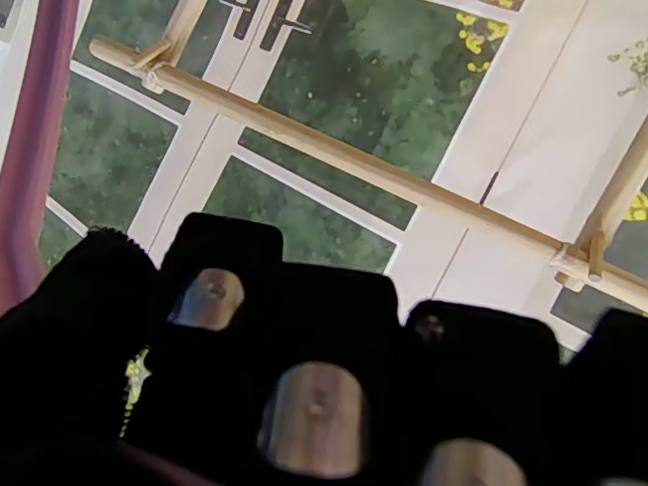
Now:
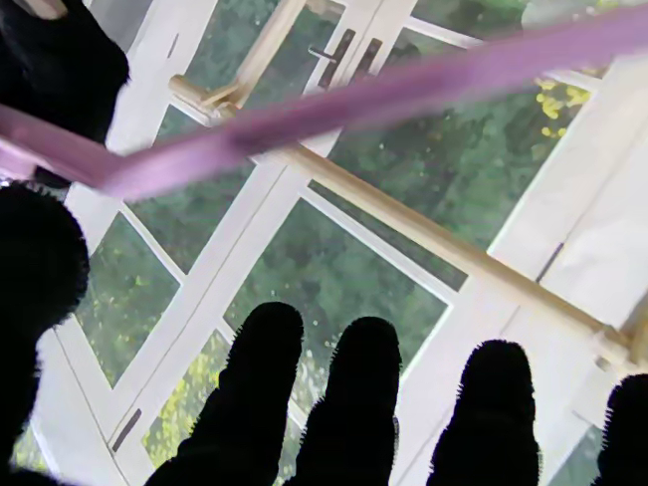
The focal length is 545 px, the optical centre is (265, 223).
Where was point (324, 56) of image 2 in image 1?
[236, 5]
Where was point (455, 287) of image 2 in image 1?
[401, 226]
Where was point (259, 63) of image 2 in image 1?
[188, 19]
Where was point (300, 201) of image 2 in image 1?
[231, 159]
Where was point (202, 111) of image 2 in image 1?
[134, 73]
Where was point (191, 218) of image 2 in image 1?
[113, 190]
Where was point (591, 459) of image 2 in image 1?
hidden
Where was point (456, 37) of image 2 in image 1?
out of view
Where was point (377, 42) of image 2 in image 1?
out of view
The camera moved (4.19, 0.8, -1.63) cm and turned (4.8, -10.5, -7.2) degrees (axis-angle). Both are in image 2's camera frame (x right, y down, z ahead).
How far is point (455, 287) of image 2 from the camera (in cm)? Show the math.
Same point in image 1: (401, 226)
Lens distortion: small
Without the rotation = (401, 226) rotated by (-4.8, 10.5, 7.2) degrees = (510, 298)
Shift in x = 510 − 455 = 55 px
Pixels from centre = 510 − 265 = 245 px
Depth = (focal length × move right − pixels from centre × move ahead) / shift = (545 × 4.19 − 245 × (-1.63)) / 55 = (2283.55 − (-399.35)) / 55 = 2682.9 / 55 = 48.8 cm
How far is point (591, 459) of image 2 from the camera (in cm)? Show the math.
Same point in image 1: hidden, so can't triangulate
Estimated depth ≈ 40.7 cm
